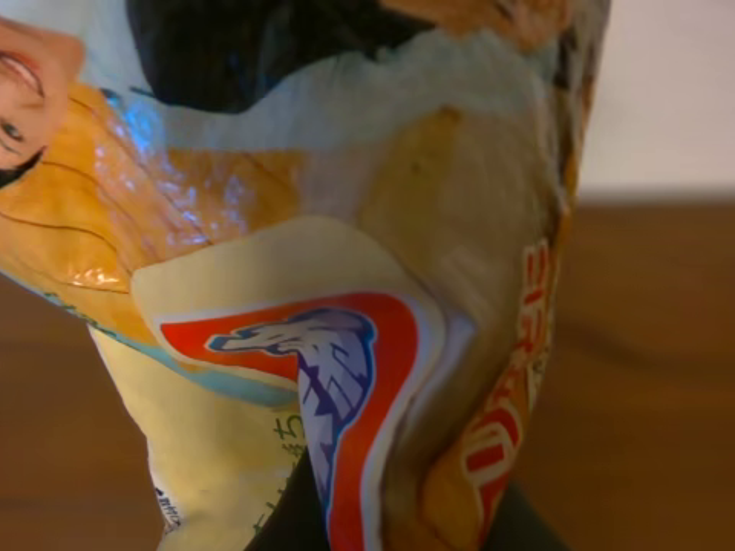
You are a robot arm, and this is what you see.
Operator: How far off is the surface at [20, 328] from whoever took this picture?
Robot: 0.222 m.
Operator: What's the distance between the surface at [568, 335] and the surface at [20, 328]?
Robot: 0.263 m.
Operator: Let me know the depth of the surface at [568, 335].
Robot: 0.261 m.
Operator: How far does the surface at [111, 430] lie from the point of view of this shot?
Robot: 0.212 m.
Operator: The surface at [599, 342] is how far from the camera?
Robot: 0.262 m.
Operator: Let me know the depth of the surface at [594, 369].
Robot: 0.256 m.
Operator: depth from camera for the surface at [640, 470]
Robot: 0.238 m.
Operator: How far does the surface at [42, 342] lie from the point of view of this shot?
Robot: 0.221 m.
